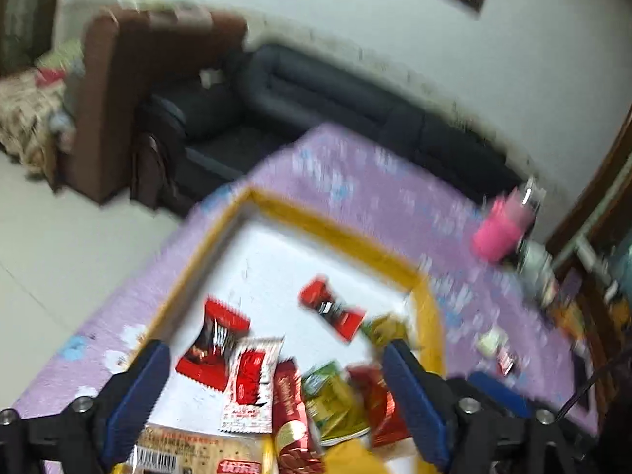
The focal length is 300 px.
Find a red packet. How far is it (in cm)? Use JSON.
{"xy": [317, 297], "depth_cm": 26.3}
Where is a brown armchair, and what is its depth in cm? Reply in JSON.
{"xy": [133, 51], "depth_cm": 79.8}
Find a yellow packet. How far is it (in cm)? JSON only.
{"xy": [333, 405], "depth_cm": 18.8}
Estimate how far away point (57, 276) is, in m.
0.950
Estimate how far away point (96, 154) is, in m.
1.031
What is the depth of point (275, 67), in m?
1.261
